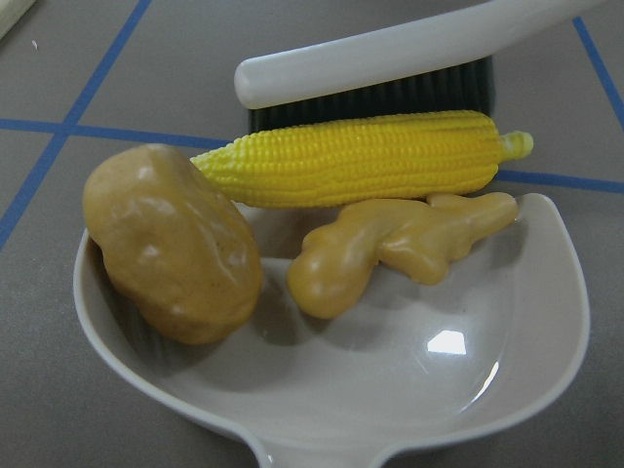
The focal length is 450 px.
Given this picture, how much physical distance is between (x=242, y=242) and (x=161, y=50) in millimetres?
245

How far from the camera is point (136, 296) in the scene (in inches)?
7.32

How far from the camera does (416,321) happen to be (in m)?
0.233

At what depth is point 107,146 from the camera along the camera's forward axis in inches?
11.74

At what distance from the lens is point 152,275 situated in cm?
17.9

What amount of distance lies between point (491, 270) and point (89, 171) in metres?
0.249

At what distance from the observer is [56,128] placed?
0.307 meters

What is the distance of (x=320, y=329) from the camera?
228 mm

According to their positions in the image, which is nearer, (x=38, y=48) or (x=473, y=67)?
(x=473, y=67)

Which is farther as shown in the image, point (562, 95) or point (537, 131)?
point (562, 95)

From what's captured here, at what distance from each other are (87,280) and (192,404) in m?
0.071

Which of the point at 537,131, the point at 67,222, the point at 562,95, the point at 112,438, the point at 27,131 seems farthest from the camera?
the point at 562,95

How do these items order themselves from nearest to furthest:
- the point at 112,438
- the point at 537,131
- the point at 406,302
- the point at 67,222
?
the point at 112,438
the point at 406,302
the point at 67,222
the point at 537,131

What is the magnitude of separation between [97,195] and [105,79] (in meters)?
0.203

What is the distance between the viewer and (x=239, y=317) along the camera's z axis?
0.642ft

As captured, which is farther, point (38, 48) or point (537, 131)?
point (38, 48)

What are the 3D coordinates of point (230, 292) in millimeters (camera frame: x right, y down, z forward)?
(-34, 23, 187)

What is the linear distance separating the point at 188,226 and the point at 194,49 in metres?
0.245

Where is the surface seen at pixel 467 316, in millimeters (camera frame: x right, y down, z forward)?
(80, 41, 235)

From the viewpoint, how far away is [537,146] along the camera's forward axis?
1.041ft

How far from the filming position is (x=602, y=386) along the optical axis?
0.219 m

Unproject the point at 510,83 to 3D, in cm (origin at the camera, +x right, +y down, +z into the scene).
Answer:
(15.7, -12.2, 35.9)

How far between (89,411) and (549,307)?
0.709ft
